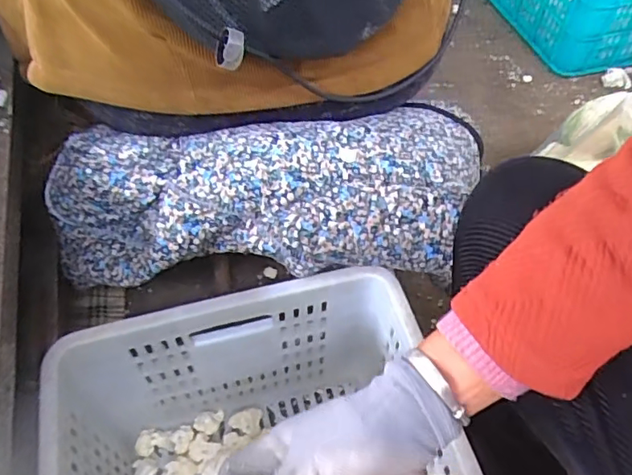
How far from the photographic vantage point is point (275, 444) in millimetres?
334

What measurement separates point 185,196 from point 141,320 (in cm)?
13.7

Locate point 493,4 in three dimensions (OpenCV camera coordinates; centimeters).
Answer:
(43.6, -57.3, 135.2)

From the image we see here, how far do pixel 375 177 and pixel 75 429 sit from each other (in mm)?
371

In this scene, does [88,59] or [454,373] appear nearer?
[454,373]

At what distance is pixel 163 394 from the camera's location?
655mm

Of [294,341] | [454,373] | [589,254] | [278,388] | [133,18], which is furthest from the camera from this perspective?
[278,388]

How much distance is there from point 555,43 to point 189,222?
995mm

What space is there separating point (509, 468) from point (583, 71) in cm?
95.2

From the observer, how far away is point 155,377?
0.617 m

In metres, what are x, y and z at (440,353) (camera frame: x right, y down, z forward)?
(0.072, 0.067, 0.319)

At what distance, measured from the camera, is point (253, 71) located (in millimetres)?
458

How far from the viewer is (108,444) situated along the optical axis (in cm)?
61.6

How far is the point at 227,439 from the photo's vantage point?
707 millimetres

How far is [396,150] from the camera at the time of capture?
515 millimetres

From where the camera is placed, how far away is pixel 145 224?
531mm

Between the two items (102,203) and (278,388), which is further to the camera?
(278,388)

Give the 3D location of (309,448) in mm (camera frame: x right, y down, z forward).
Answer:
(-3, 117, 306)

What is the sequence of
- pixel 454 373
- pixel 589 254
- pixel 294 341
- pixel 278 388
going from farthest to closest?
pixel 278 388 > pixel 294 341 > pixel 454 373 > pixel 589 254

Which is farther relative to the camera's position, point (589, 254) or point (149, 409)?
point (149, 409)

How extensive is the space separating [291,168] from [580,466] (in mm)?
316

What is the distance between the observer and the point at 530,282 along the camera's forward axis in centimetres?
29.7

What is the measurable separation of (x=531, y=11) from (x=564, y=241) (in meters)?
1.094
